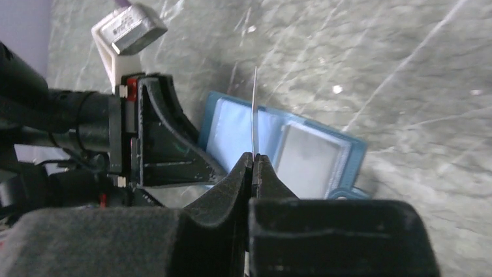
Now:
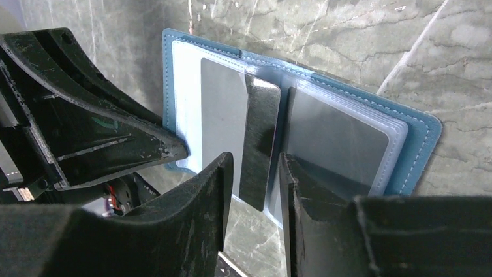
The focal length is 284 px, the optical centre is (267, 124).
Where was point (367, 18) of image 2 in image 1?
[331, 108]
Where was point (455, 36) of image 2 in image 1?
[365, 123]
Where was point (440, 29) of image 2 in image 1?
[359, 118]
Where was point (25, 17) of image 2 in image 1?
[52, 41]
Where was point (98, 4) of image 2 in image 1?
[150, 56]
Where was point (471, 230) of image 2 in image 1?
on the gripper
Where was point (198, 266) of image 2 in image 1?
on the gripper
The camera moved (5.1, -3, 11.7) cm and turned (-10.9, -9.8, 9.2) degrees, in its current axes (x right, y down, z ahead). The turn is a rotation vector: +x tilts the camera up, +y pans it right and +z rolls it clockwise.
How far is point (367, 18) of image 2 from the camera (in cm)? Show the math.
Same point in image 1: (331, 108)
Lens distortion: small
Corrected for the turn = (331, 108) rotated by (10.9, 9.8, -9.2) degrees = (379, 35)
Parallax in y = 35 - 18 = 17 px
Pixels from centre = 35 - 124 = -89 px
Depth = (focal length * move down - pixels from centre * move ahead) / parallax = (284 * (-3) - (-89) * 11.7) / 17 = (-852 - (-1041.3)) / 17 = 189.3 / 17 = 11.1 cm
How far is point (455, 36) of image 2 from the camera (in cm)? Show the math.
Same point in image 1: (365, 123)
Lens distortion: small
Corrected for the turn = (365, 123) rotated by (10.9, 9.8, -9.2) degrees = (420, 44)
Parallax in x = 420 - 455 = -35 px
Pixels from centre = 420 - 267 = 153 px
Depth = (focal length * move right - pixels from centre * move ahead) / parallax = (284 * 5.1 - 153 * 11.7) / (-35) = (1448.4 - 1790.1) / (-35) = -341.7 / (-35) = 9.8 cm
